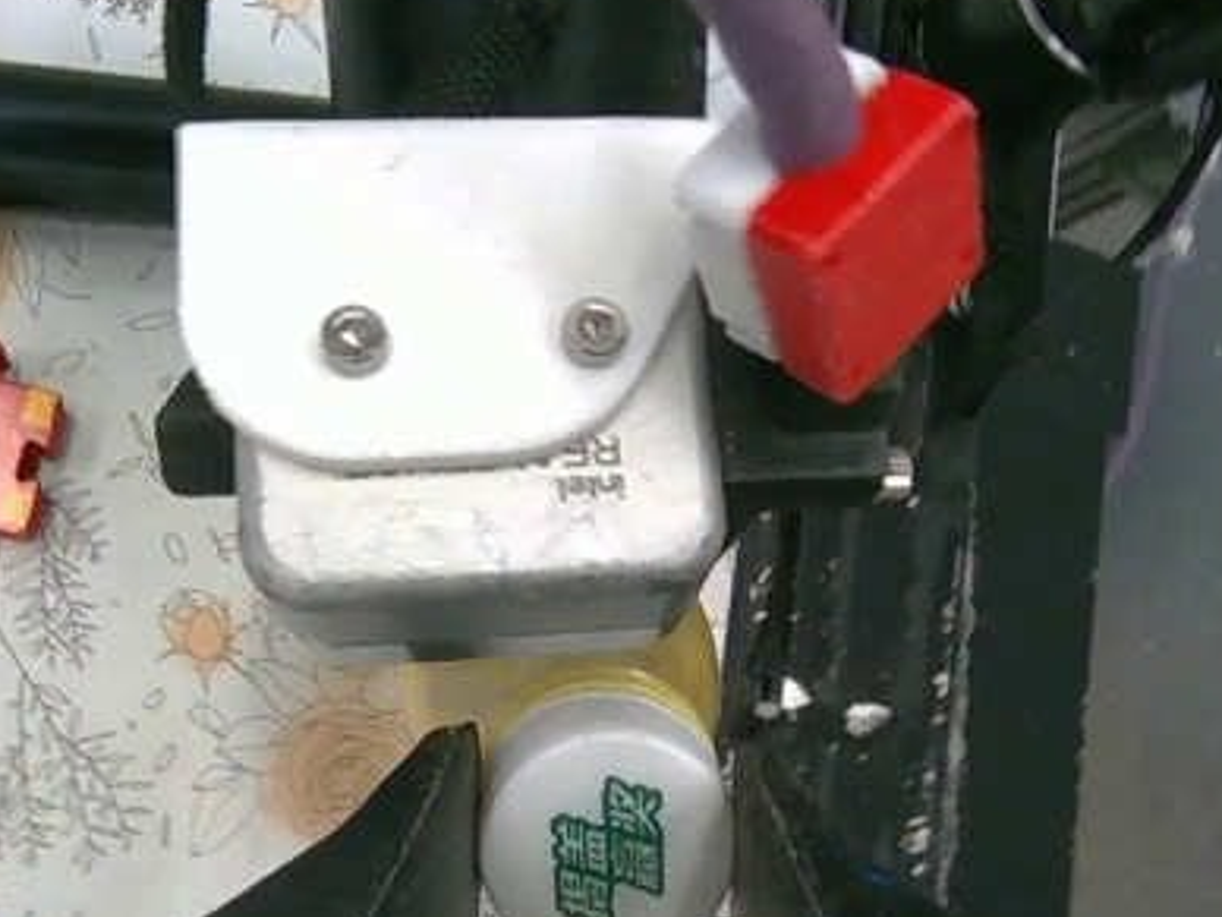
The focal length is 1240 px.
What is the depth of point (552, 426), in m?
0.103
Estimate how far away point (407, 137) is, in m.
0.106
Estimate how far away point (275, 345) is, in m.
0.101
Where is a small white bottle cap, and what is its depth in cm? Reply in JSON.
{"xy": [606, 805], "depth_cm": 13.6}
